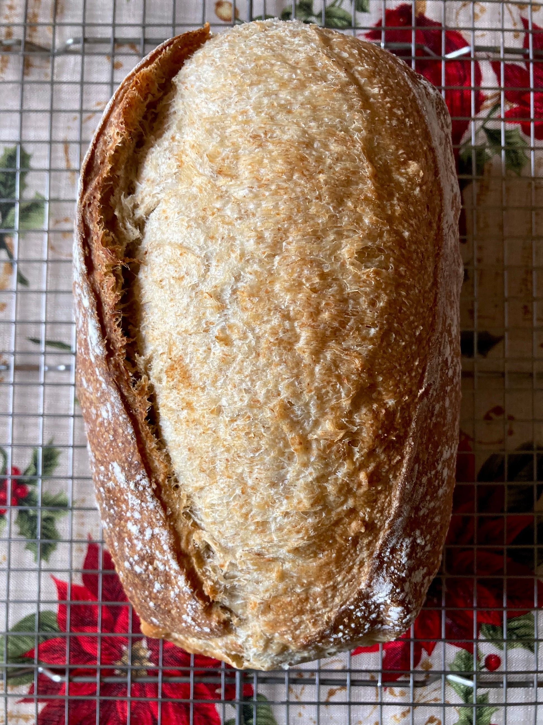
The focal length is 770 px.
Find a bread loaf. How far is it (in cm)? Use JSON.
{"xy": [270, 338], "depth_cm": 28.4}
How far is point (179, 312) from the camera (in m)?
0.294
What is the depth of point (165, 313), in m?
0.297
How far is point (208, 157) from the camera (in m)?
0.296
